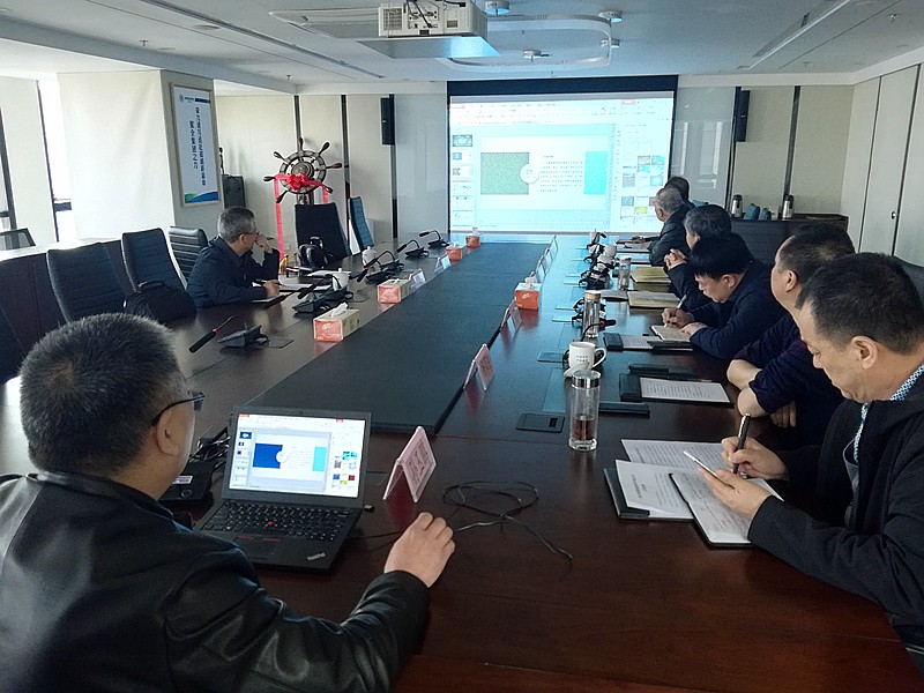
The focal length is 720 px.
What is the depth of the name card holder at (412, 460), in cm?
161.9
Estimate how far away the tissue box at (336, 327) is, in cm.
299.9
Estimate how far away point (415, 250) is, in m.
5.321
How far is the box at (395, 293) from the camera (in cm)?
371.2
